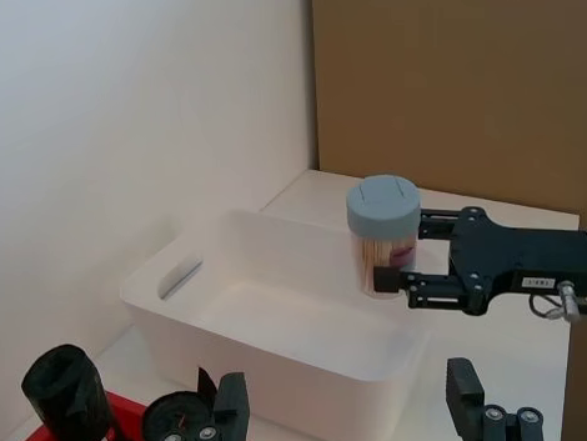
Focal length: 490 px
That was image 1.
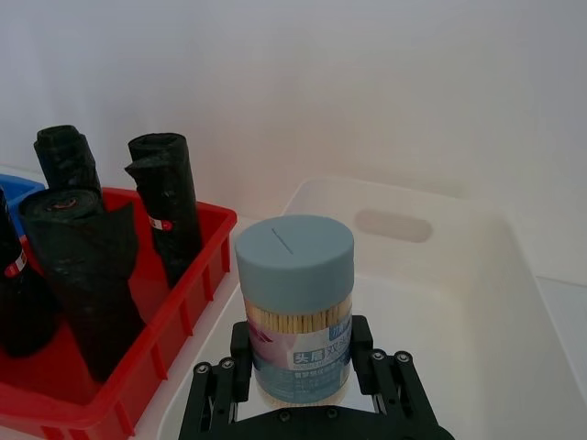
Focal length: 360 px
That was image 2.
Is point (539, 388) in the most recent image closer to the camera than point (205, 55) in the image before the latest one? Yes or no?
yes
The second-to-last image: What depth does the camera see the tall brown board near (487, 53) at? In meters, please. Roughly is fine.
0.71 m
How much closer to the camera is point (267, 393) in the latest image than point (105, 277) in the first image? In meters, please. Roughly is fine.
0.43 m
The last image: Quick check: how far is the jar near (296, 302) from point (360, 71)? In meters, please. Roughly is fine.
0.31 m
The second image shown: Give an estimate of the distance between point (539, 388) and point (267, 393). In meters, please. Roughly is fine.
0.17 m
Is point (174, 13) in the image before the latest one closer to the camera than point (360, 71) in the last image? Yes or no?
no
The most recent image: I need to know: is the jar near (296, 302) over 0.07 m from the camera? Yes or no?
yes
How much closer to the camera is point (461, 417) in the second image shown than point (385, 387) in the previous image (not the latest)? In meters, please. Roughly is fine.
0.11 m
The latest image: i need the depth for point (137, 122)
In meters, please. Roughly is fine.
0.47 m
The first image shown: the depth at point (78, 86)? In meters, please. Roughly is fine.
0.50 m
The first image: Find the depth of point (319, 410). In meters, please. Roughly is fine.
0.43 m
